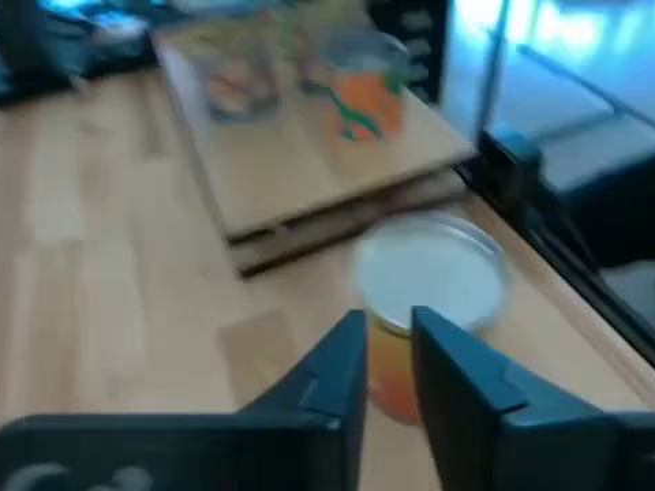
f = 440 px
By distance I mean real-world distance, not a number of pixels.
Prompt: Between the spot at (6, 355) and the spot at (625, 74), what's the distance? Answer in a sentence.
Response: The Euclidean distance from the spot at (6, 355) to the spot at (625, 74) measures 2.321 m.

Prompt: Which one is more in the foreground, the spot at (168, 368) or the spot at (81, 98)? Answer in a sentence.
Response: Between the spot at (168, 368) and the spot at (81, 98), the one that comes first in depth is the spot at (168, 368).

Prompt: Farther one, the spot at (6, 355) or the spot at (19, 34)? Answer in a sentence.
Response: Of the spot at (6, 355) and the spot at (19, 34), the more distant from the viewpoint is the spot at (19, 34).

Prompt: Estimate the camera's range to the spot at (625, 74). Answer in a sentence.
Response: Measured from the camera, the spot at (625, 74) is 1.860 m away.

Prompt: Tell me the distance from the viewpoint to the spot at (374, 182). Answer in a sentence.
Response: Along the camera's viewing axis, the spot at (374, 182) is 0.329 m out.

